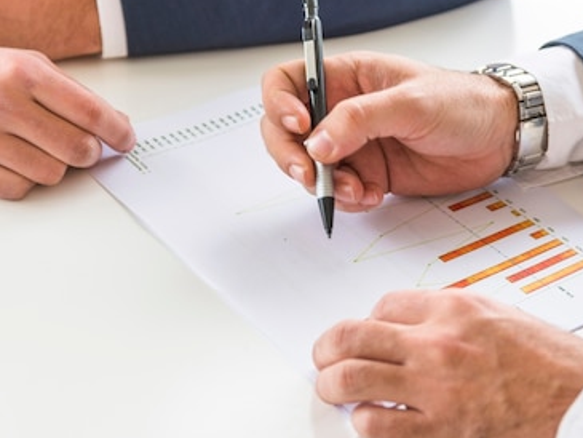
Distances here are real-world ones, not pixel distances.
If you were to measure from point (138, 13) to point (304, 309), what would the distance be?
519 millimetres

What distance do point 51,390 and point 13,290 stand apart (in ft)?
0.45

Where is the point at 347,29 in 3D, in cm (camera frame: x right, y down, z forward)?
(6, -22, 139)

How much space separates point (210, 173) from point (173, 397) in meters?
0.32

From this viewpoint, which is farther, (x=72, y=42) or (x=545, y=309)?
(x=72, y=42)

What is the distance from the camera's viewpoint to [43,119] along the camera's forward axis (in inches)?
43.8

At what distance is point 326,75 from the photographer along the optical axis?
110cm

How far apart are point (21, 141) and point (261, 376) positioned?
14.7 inches

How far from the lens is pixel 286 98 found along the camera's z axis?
105 cm

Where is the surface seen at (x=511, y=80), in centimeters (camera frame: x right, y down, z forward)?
(20, -13, 111)

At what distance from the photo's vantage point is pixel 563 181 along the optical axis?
1.11 m

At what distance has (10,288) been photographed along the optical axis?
0.97 m

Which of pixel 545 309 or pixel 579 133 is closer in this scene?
pixel 545 309

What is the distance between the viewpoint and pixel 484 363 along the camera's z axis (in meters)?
0.80

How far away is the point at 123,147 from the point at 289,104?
0.62 ft

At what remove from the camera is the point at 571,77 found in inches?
43.7

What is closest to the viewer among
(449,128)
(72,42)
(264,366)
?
(264,366)

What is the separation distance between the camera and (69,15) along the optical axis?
1310mm

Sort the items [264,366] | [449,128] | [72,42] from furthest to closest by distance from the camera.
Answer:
1. [72,42]
2. [449,128]
3. [264,366]

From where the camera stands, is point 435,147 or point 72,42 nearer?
point 435,147

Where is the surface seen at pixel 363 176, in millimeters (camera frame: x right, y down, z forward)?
(64, -38, 1068)

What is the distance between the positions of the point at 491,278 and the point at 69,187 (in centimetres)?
41

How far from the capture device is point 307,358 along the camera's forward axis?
88 centimetres
